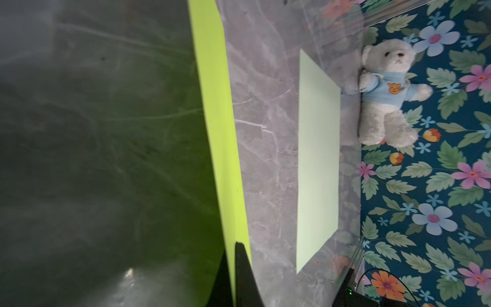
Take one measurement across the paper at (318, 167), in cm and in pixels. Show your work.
True span ~ 30.7 cm
Endpoints: (317, 251), (320, 68)
Apparent span = sqrt((320 - 317)**2 + (251 - 68)**2) = 183 px
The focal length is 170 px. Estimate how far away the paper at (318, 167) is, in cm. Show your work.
Depth = focal length * true span / apparent span = 170 * 30.7 / 183 = 28.5 cm
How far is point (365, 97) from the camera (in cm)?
56.3
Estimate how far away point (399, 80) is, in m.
0.52
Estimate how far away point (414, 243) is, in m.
0.57
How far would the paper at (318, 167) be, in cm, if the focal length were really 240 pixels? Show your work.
Depth = focal length * true span / apparent span = 240 * 30.7 / 183 = 40.3 cm
